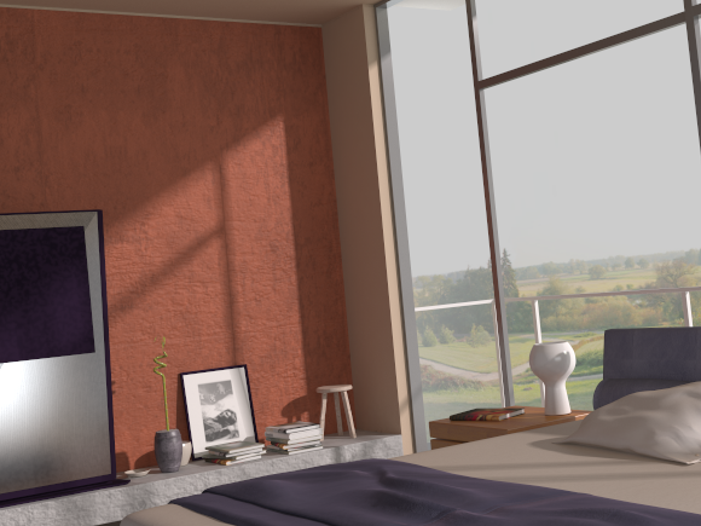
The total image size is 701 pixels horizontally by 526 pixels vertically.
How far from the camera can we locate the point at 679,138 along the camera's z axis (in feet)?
76.1

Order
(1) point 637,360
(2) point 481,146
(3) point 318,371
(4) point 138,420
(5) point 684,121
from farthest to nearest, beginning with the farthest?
(5) point 684,121
(3) point 318,371
(4) point 138,420
(2) point 481,146
(1) point 637,360

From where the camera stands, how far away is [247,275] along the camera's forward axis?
726 cm

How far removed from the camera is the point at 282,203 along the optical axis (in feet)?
24.4

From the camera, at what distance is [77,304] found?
6.25 metres

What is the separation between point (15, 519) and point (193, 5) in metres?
3.26

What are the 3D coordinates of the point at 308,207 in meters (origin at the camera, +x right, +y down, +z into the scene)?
(-0.29, -0.39, 7.53)

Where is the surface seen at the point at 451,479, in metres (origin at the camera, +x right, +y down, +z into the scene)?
(0.34, 0.72, 3.63)

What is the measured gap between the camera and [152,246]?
22.8 ft

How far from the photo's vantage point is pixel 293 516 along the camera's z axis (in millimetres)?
3362

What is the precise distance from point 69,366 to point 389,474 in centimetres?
300

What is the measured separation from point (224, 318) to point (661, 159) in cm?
1803

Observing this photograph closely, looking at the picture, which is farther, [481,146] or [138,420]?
[138,420]

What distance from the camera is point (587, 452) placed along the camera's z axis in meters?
4.00

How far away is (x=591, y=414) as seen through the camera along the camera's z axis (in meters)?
4.22

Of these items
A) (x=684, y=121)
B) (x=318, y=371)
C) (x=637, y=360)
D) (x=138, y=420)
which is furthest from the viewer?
(x=684, y=121)

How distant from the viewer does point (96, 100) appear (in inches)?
268

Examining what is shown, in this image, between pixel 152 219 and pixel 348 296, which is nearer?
pixel 152 219

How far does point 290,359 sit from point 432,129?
56.5 ft

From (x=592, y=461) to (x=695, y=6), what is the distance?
2286 mm

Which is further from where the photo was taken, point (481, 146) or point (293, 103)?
point (293, 103)

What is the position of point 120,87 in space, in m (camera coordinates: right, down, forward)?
(-1.47, -1.12, 6.89)

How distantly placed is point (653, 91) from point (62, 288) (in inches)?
763
